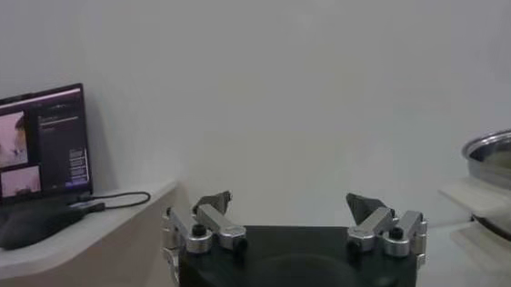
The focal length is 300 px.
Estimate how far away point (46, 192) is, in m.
0.66
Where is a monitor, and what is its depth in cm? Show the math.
Location: (36, 139)
Endpoints: (29, 94), (39, 198)
Span in the image = sqrt((39 - 29)^2 + (198 - 94)^2) = 104 px
Real span ≈ 23.6 cm
Depth = focal length * real span / span in the image = 300 * 23.6 / 104 = 68.1 cm
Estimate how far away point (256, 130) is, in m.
0.65
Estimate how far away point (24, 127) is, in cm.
67.4
